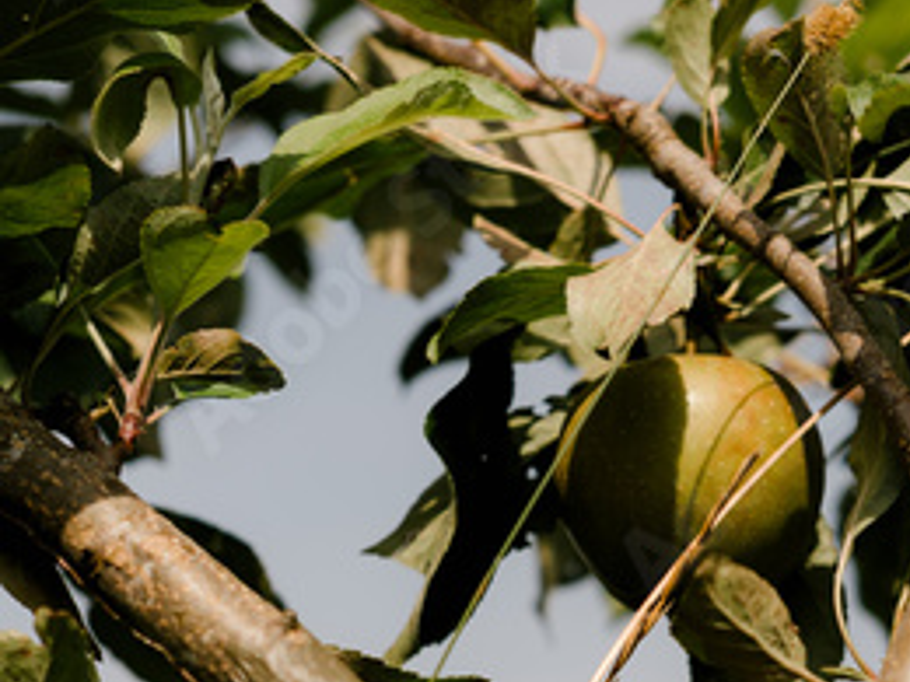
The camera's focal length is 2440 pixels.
The distance between the lens and point column 446, row 561 is 67.0 cm.
The estimated depth of the green leaf @ column 383, row 120 from the camera is 58.6 cm.
Going straight from point column 22, row 257 to the green leaf @ column 383, row 120 covers 12.1 cm.
The picture puts point column 180, row 278 at a depth of 60.4 cm.
The distance separating point column 446, row 561 and point column 180, row 278 is roughly 11.2 cm.
